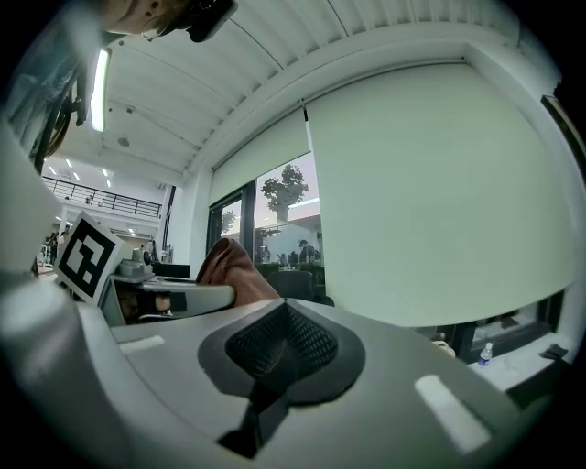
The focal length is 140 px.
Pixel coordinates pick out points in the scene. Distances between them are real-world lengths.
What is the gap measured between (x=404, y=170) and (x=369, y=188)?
228mm

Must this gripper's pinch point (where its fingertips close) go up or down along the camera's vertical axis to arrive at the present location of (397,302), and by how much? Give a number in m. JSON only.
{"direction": "down", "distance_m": 0.306}

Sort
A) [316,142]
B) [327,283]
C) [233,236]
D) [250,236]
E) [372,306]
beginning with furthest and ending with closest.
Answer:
[233,236], [250,236], [316,142], [327,283], [372,306]

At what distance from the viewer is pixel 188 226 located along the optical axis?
1900mm

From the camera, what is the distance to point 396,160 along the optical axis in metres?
0.64

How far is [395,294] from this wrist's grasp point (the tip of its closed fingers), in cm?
75.4

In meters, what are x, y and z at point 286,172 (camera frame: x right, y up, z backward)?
(-0.032, 0.520, -1.175)

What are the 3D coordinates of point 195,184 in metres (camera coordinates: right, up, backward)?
(-1.603, 0.795, -2.031)

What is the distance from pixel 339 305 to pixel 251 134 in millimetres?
2061

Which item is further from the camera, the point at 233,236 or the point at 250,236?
the point at 233,236

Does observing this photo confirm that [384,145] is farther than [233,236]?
No

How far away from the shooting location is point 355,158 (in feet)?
2.59

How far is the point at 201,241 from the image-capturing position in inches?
75.80

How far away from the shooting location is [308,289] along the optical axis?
729 mm

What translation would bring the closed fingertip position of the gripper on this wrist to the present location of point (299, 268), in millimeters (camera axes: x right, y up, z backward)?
(82, -226, -900)

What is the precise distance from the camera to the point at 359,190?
760 mm

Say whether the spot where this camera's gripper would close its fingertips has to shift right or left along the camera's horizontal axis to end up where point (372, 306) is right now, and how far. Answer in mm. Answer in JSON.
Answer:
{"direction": "right", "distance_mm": 444}

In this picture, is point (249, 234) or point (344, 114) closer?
point (344, 114)

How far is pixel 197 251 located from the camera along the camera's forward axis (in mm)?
1842

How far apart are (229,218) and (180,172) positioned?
2269 mm

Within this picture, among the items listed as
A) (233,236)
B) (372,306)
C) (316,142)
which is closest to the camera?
(372,306)

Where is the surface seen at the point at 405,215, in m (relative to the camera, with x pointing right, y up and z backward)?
(0.597, 0.080, -0.594)

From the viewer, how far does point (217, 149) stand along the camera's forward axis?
178.6 centimetres

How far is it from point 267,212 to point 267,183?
0.30 metres

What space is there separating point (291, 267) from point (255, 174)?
1.02 metres

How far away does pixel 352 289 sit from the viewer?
27.51 inches

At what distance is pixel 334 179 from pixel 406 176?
43.3 centimetres
